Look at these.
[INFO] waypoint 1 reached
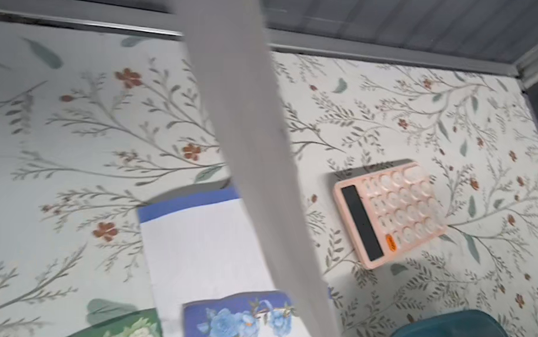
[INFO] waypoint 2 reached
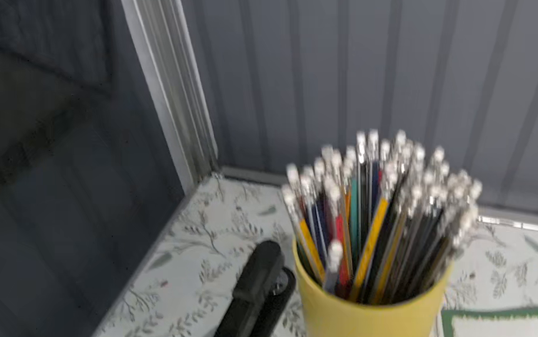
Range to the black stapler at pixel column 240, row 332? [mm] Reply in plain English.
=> The camera is 351 mm from the black stapler at pixel column 240, row 332.
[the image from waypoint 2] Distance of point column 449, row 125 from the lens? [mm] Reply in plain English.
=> Estimated at 447 mm.
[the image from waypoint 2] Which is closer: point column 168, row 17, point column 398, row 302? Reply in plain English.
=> Point column 398, row 302, I think.
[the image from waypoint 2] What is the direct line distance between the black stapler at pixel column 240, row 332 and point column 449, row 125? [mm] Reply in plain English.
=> roughly 317 mm
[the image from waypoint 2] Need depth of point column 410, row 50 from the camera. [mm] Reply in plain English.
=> The depth is 413 mm.
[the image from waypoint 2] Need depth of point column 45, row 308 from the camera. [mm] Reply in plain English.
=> It's about 404 mm away.
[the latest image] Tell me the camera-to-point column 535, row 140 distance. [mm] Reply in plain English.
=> It's about 416 mm away.
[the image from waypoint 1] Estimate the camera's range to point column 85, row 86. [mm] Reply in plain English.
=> That's 353 mm.
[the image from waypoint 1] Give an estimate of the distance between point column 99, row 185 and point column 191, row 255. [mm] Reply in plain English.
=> That's roughly 81 mm.
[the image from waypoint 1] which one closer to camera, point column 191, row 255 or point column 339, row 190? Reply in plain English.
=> Looks like point column 191, row 255.
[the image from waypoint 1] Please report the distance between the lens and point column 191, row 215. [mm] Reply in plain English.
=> About 337 mm from the camera.
